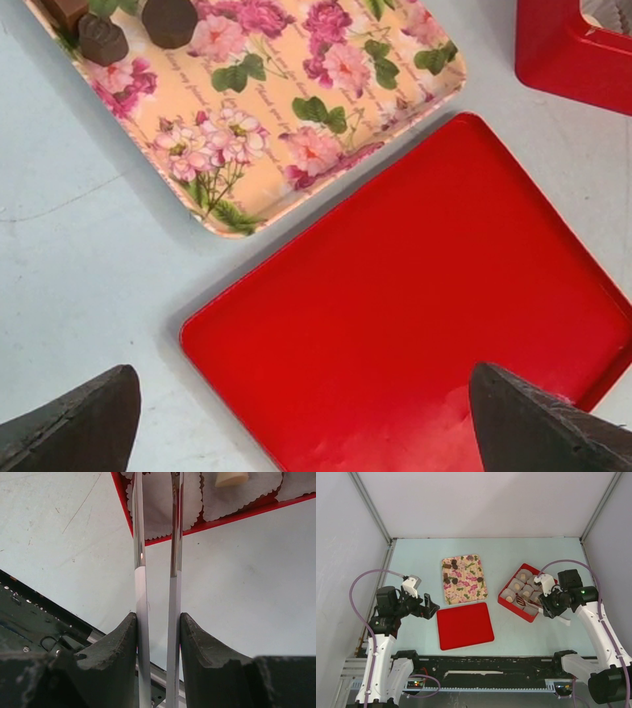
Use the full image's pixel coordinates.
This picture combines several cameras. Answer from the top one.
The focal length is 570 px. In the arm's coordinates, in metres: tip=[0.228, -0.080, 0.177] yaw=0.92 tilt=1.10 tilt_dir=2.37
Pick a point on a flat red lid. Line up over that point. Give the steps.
Flat red lid: at (409, 359)
Where the gripper would land: (236, 399)
Gap right in the image ~ 0.103 m
Gap up in the image ~ 0.025 m
Image right, in the arm's axes = (cos(yaw), sin(yaw)) = (cos(0.92), sin(0.92)) = (0.606, 0.796)
Image up, in the arm's axes = (-sin(yaw), cos(yaw)) = (-0.796, 0.606)
Move = gap right * image right + gap up * image up = 0.103 * (0.606, 0.796) + 0.025 * (-0.796, 0.606) = (0.043, 0.097) m
New position = tip + move = (0.228, -0.080) + (0.043, 0.097) = (0.271, 0.017) m
Length of the move = sqrt(0.043**2 + 0.097**2) = 0.106 m
Already lined up (within 0.02 m)? 0.106 >= 0.02, so no
